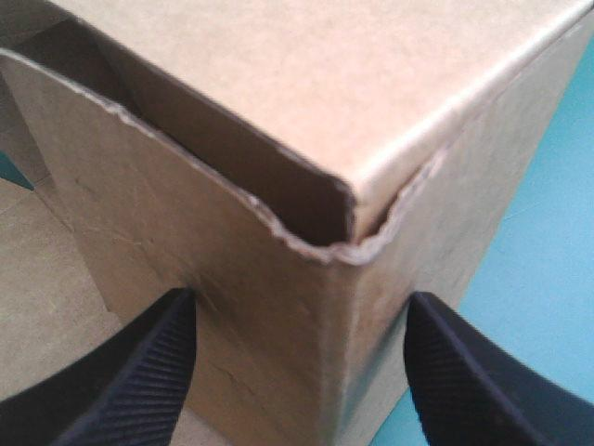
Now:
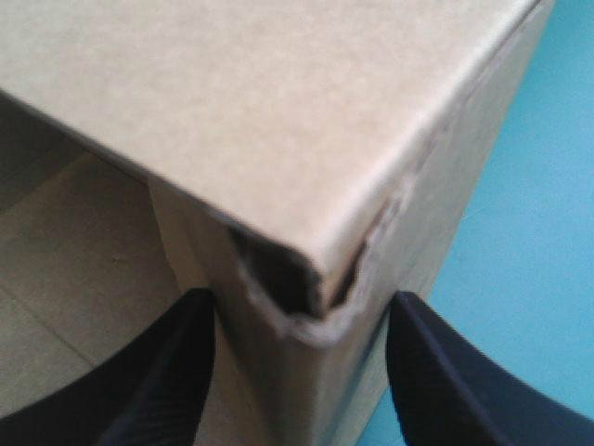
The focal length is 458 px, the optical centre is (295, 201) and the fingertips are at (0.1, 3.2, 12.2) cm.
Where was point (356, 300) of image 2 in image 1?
[387, 234]
